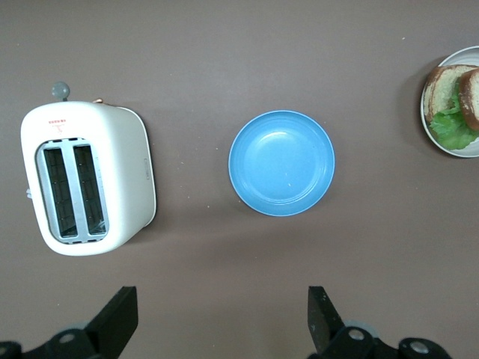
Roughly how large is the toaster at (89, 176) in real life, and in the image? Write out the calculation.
Real span ≈ 21.6 cm
Edges: (79, 101), (100, 253)
Span in pixels = √((100 − 79)² + (253 − 101)²) = 153 px
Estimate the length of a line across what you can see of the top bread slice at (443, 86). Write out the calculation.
Real span ≈ 4.9 cm
Edges: (429, 75), (451, 93)
Span in pixels = √((451 − 429)² + (93 − 75)²) = 28 px
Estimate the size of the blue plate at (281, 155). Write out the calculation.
Real span ≈ 19.7 cm
Edges: (229, 163), (334, 163)
Span in pixels = 334 − 229 = 105 px
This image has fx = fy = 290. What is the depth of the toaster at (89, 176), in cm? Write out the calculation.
Depth = focal length × real span ÷ span in pixels = 290 × 21.6 ÷ 153 = 40.9 cm
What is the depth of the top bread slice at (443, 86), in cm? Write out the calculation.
Depth = focal length × real span ÷ span in pixels = 290 × 4.9 ÷ 28 = 50.8 cm
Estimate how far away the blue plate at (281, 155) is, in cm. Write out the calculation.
Depth = focal length × real span ÷ span in pixels = 290 × 19.7 ÷ 105 = 54.4 cm
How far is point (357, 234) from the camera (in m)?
0.589
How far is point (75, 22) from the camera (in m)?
0.520
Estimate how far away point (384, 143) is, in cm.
56.2
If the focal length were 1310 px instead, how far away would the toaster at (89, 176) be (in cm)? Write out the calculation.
Depth = focal length × real span ÷ span in pixels = 1310 × 21.6 ÷ 153 = 184.9 cm
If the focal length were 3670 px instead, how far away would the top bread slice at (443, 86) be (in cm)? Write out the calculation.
Depth = focal length × real span ÷ span in pixels = 3670 × 4.9 ÷ 28 = 642.2 cm
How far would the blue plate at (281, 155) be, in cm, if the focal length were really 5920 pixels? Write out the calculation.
Depth = focal length × real span ÷ span in pixels = 5920 × 19.7 ÷ 105 = 1110.7 cm
